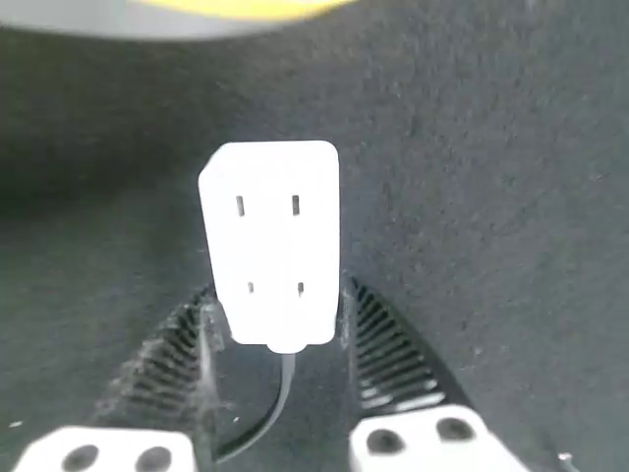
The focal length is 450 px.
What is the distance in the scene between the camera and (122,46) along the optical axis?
12.7 cm

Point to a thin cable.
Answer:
(282,388)

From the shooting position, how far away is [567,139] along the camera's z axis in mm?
170

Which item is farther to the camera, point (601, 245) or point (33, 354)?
point (601, 245)

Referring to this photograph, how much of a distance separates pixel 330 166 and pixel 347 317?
3.8cm

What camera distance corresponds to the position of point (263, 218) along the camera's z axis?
0.353 ft

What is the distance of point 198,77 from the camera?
0.134 metres

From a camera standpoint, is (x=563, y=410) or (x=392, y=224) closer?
(x=392, y=224)

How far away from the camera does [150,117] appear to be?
134mm

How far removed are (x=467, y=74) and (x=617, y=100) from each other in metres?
0.067

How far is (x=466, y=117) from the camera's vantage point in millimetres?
158

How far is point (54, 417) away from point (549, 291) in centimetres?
19.5

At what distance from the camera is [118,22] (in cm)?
12.5

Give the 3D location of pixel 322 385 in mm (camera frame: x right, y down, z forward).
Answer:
(5, 61, 174)

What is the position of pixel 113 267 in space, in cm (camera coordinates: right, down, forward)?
(-6.2, 1.2, 14.3)

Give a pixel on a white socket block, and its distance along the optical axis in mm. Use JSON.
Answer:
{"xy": [270, 221], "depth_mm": 108}

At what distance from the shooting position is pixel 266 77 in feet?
0.454

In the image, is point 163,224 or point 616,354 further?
point 616,354

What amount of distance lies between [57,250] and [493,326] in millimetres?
165
